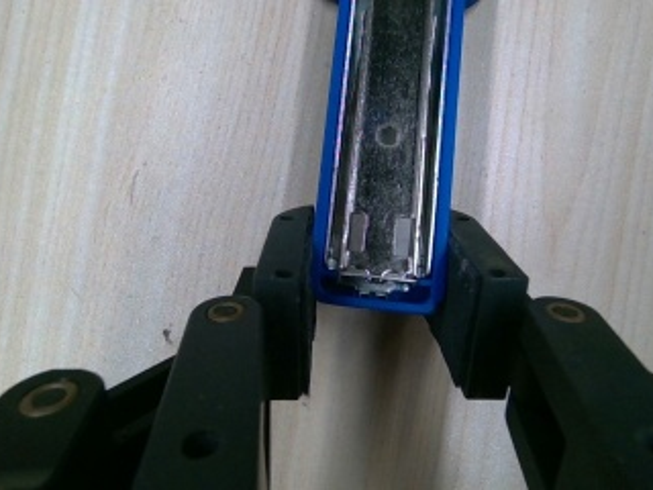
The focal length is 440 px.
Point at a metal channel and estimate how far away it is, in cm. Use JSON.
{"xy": [390, 119], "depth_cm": 9.3}
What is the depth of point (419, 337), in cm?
11.3
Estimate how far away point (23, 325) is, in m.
0.116
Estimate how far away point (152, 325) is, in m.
0.116
